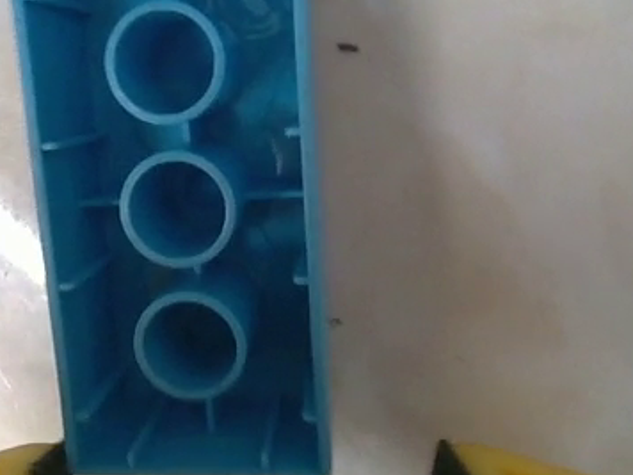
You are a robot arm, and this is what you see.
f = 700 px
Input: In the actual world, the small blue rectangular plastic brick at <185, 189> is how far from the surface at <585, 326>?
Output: roughly 58 millimeters
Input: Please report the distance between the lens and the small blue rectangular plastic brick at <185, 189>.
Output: roughly 92 millimeters
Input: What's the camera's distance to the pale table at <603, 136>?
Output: roughly 94 millimeters
